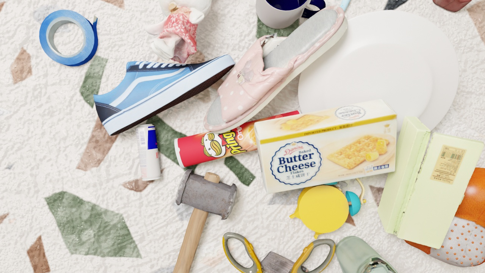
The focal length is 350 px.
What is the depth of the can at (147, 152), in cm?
59.5
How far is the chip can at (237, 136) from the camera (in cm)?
58.7
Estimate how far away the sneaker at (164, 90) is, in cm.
56.7
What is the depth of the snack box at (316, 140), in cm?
54.4
